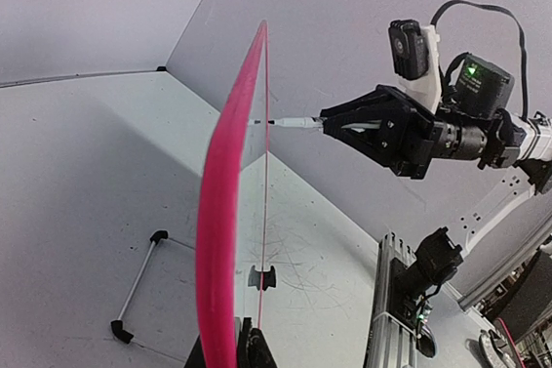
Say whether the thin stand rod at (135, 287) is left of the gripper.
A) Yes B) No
A)
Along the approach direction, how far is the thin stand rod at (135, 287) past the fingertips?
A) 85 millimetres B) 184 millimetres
B)
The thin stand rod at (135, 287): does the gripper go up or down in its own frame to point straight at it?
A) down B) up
A)
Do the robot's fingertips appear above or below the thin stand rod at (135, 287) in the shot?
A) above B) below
B)
